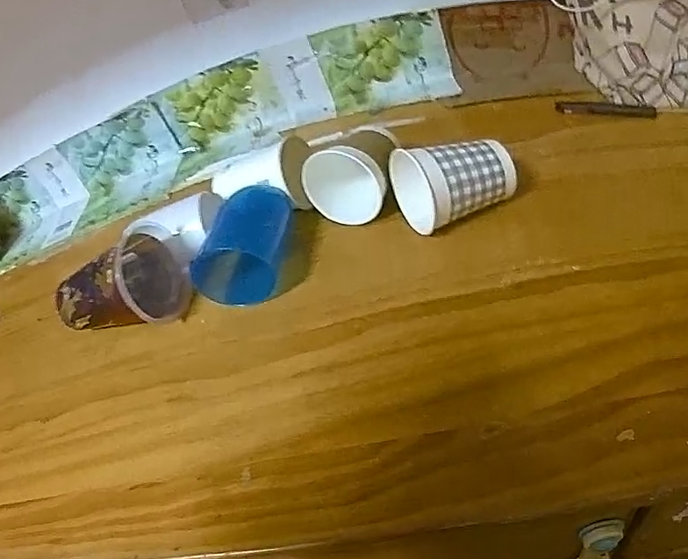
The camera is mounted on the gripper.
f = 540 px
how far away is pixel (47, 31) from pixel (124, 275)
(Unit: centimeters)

40.6 cm

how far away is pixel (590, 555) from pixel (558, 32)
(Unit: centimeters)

59.4 cm

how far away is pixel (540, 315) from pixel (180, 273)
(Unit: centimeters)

29.7 cm

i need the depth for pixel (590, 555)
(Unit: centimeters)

32.3 cm

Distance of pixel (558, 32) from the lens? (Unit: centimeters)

60.6 cm

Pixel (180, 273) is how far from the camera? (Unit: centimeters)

46.3 cm

